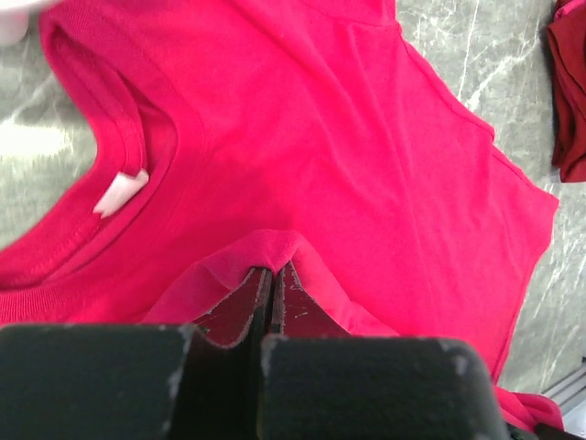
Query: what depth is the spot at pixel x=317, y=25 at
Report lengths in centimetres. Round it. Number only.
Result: 26
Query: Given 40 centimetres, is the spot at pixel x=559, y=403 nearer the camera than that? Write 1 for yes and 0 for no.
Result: 0
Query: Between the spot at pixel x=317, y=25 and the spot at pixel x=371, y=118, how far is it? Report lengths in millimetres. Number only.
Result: 84
